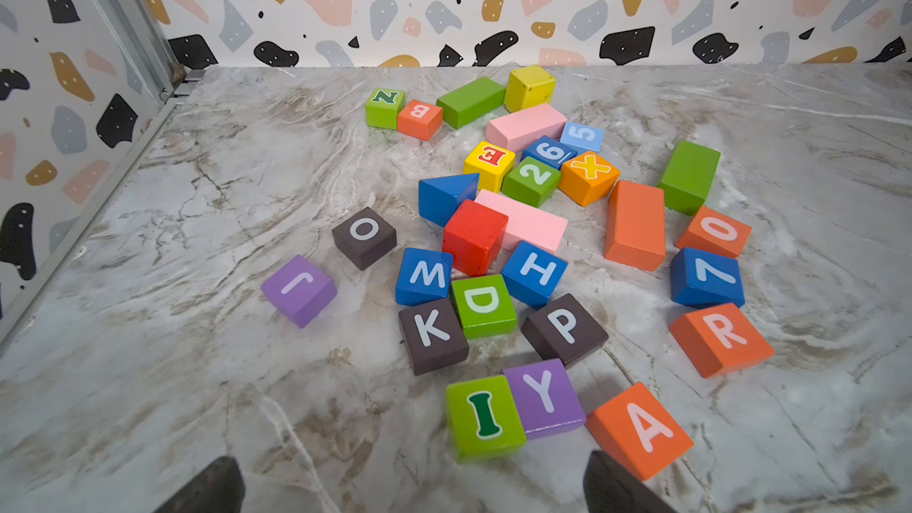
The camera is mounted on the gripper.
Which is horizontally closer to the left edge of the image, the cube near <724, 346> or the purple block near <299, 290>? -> The purple block
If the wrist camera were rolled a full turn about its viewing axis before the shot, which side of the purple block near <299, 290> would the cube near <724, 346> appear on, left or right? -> Right
